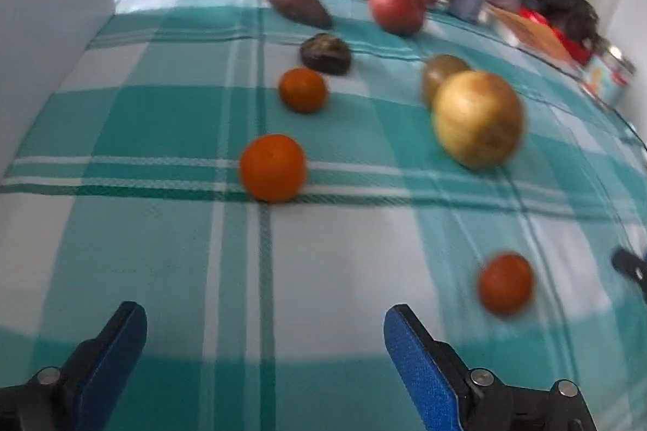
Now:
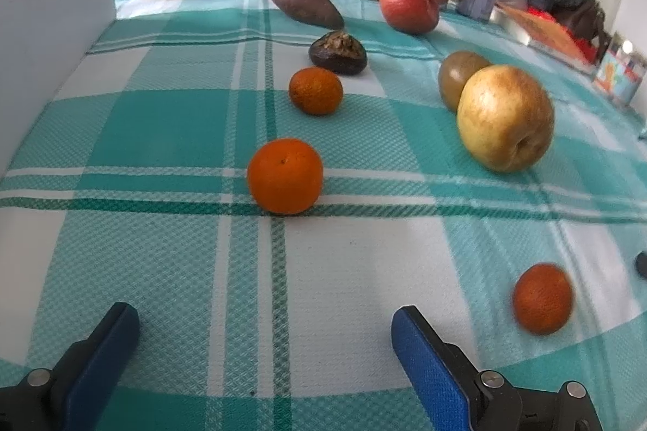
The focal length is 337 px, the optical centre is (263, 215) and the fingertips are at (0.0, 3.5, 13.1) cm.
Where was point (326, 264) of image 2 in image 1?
[308, 248]
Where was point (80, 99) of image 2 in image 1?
[83, 92]
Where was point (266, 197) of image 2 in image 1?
[255, 187]
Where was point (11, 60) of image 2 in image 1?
[18, 55]
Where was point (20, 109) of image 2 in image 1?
[26, 101]
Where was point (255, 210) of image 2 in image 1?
[245, 198]
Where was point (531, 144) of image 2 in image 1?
[501, 144]
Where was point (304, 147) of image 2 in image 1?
[290, 142]
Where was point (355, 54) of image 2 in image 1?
[341, 55]
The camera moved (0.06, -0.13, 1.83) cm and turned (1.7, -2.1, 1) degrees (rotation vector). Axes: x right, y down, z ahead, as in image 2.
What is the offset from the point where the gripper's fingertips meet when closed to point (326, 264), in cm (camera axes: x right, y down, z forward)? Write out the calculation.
Same point in image 1: (308, 248)
Lens distortion: small
With the camera's turn undone = (308, 248) rotated by (-1.7, 2.1, -1) degrees = (321, 257)
Parallax in y = 257 - 264 = -7 px, too small to triangulate
Estimated depth ~ 13.3 cm
Right of the camera = (x - centre x) * depth / focal length = (326 - 263) * 13.3 / 337 = 2.5 cm
Down from the camera = (y - centre y) * depth / focal length = (264 - 215) * 13.3 / 337 = 1.9 cm
Offset = (right, down, depth) - fingertips = (2.5, 1.9, 13.3) - (0.0, 3.5, 13.1) = (2.5, -1.6, 0.2) cm
If I closed now, would that point be between the fingertips? maybe
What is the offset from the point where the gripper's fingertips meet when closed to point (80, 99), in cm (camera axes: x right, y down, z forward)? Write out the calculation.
Same point in image 1: (83, 92)
Lens distortion: too large to triangulate
Estimated depth ~ 20.2 cm
Right of the camera ~ -12.8 cm
Down from the camera ~ -8.1 cm
Offset = (right, down, depth) - fingertips = (-12.8, -8.1, 20.2) - (0.0, 3.5, 13.1) = (-12.8, -11.6, 7.1) cm
If I closed now, would that point be between the fingertips? no
